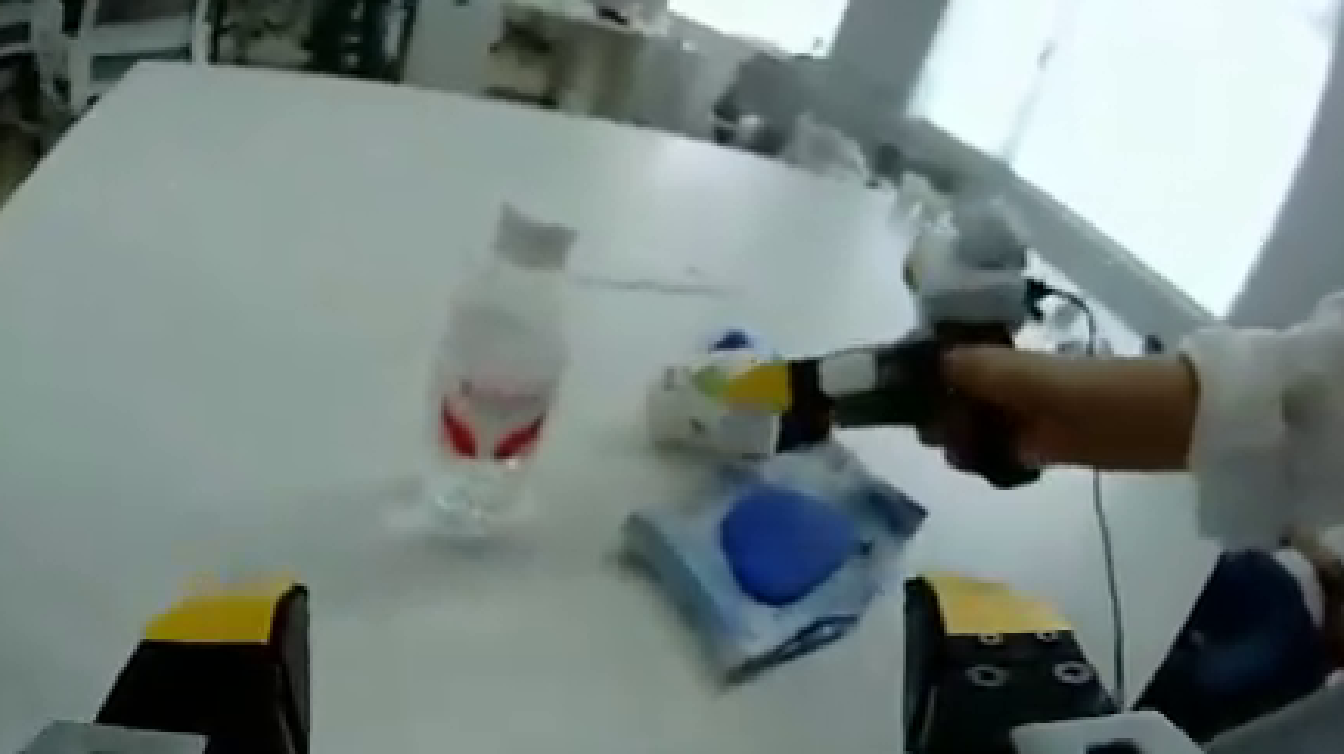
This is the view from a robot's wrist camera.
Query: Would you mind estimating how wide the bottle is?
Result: about 2.0 in
